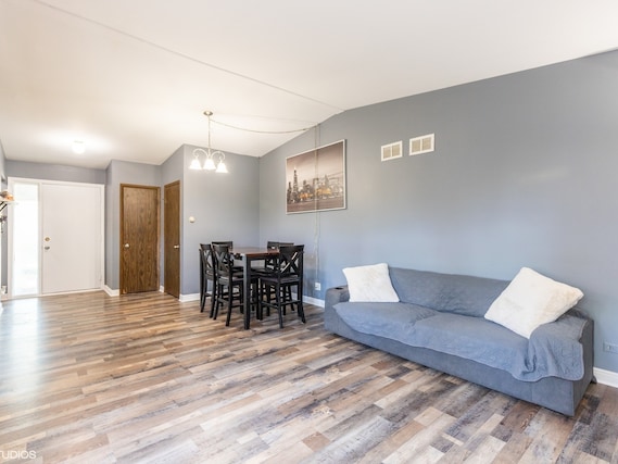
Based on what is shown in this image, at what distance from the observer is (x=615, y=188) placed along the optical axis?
2524 millimetres

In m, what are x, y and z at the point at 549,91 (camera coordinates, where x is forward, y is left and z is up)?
(2.79, -2.05, 1.20)

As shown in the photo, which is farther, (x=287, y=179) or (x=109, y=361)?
(x=287, y=179)

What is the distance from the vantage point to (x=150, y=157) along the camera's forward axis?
222 inches

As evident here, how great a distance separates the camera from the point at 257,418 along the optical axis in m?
2.02

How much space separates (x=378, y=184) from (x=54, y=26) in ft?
11.4

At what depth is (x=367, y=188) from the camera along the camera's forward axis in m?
4.19

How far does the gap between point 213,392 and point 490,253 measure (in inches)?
110

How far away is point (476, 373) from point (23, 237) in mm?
7096

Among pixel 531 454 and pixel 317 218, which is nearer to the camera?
pixel 531 454

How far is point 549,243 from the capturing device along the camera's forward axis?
9.24 ft

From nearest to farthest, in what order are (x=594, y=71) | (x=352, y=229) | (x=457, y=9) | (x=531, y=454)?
(x=531, y=454)
(x=457, y=9)
(x=594, y=71)
(x=352, y=229)

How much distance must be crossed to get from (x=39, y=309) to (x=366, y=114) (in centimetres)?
555

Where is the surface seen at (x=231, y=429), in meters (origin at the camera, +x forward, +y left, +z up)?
(1.90, 0.48, -1.21)

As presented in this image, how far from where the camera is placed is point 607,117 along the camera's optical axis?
8.38 ft

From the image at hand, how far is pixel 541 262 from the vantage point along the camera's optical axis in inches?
112

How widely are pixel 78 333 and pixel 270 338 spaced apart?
2.27 metres

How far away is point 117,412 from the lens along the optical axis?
79.9 inches

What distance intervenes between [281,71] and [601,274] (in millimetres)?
3259

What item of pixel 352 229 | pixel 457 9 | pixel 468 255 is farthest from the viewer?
pixel 352 229

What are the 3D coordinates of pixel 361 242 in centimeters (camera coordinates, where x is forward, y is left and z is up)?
(427, -69, -15)

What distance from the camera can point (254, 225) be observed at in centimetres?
606

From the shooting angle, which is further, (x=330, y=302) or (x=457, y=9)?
(x=330, y=302)
